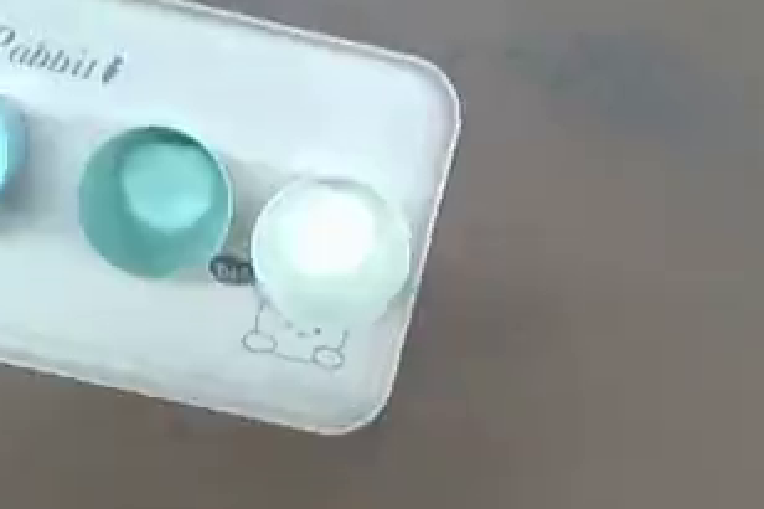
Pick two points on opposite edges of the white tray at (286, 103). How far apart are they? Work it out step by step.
Physical size ≈ 22.1 cm
Edges: (109, 385), (198, 8)
Size in the image = √((198 − 109)² + (385 − 8)²) = 387 px
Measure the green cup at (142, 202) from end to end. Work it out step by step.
Physical size ≈ 8.2 cm
Edges: (80, 202), (231, 202)
Size in the image = 231 − 80 = 151 px
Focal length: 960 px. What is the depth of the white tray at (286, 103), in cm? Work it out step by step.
Distance = focal length × physical size ÷ size in the image = 960 × 22.1 ÷ 387 = 54.8 cm
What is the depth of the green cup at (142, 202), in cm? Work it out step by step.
Distance = focal length × physical size ÷ size in the image = 960 × 8.2 ÷ 151 = 52.1 cm
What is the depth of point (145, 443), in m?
0.570
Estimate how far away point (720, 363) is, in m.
0.566
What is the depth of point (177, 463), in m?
0.572
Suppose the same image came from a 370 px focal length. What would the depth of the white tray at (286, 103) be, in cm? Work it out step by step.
Distance = focal length × physical size ÷ size in the image = 370 × 22.1 ÷ 387 = 21.1 cm
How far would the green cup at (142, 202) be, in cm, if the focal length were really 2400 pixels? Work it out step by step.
Distance = focal length × physical size ÷ size in the image = 2400 × 8.2 ÷ 151 = 130.3 cm
